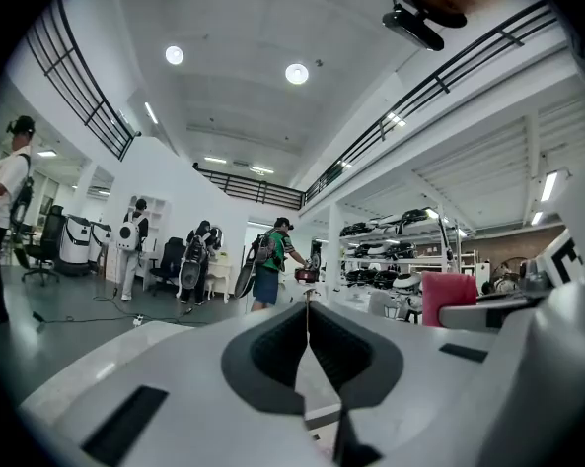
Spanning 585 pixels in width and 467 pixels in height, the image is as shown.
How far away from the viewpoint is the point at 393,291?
1585mm

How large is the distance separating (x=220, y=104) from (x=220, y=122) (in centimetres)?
71.0

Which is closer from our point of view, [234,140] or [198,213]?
[198,213]

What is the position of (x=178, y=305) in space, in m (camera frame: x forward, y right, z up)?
(2.071, -1.954, -1.225)

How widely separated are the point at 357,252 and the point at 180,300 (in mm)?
3334

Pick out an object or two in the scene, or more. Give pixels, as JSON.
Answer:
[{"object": "green-shirted person", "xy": [269, 261]}]

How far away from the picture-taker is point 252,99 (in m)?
3.45

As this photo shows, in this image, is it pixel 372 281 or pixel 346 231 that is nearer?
pixel 372 281

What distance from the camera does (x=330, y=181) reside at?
148.45 inches

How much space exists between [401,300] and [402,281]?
0.873 feet

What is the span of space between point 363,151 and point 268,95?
10.697ft

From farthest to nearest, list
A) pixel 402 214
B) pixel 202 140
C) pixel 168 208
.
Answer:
pixel 202 140 > pixel 168 208 > pixel 402 214

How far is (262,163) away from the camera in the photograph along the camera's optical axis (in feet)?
19.99

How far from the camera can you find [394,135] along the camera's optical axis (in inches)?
61.30

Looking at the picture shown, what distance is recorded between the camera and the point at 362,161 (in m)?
2.19

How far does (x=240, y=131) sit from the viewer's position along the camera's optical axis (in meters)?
4.62

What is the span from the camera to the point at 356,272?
97.82 inches

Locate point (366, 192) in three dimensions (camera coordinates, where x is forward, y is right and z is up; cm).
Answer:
(262.6, 143.0, 80.0)
